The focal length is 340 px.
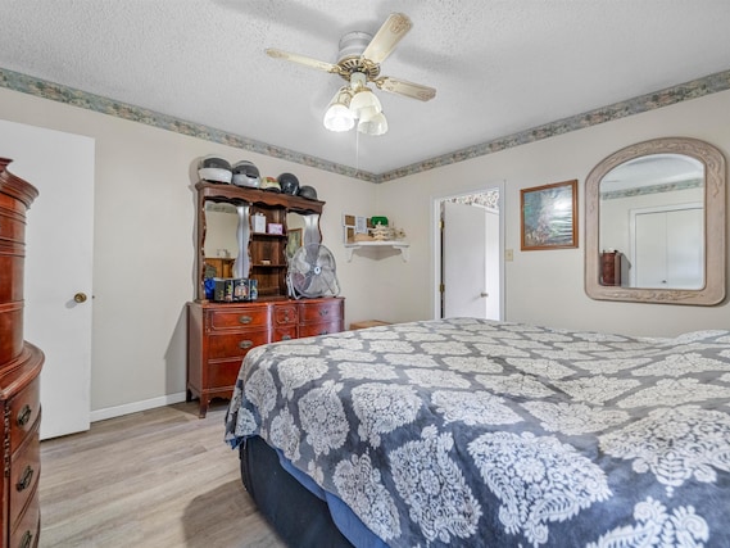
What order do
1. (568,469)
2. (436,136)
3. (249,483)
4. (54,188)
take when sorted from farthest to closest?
(436,136), (54,188), (249,483), (568,469)

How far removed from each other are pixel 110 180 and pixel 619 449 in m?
3.26

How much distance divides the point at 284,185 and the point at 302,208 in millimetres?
297

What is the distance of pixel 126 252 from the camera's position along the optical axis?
2.66m

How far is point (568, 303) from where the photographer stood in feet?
9.13

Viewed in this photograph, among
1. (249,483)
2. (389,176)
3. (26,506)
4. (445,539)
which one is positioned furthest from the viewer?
(389,176)

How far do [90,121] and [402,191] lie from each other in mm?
2939

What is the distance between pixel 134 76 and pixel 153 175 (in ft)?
2.47

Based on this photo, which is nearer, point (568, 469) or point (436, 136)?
point (568, 469)

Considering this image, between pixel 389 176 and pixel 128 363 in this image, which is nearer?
pixel 128 363

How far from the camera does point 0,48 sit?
1.97 m

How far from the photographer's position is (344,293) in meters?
4.05

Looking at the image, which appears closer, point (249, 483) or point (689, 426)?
point (689, 426)

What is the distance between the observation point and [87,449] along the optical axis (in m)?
2.12

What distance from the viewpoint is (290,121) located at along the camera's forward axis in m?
2.87

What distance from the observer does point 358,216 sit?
4.20 meters

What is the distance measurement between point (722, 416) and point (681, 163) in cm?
241

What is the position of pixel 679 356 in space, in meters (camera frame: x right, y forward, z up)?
(1.08, 1.15, -0.28)

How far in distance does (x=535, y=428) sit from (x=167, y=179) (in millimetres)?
3115

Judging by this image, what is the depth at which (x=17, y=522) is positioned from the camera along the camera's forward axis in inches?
39.5

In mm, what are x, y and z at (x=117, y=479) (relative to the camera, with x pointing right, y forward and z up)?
(-1319, 1825, -1092)

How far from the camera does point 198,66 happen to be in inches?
83.6

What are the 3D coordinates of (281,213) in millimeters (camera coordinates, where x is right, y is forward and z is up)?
(-858, 3499, 622)
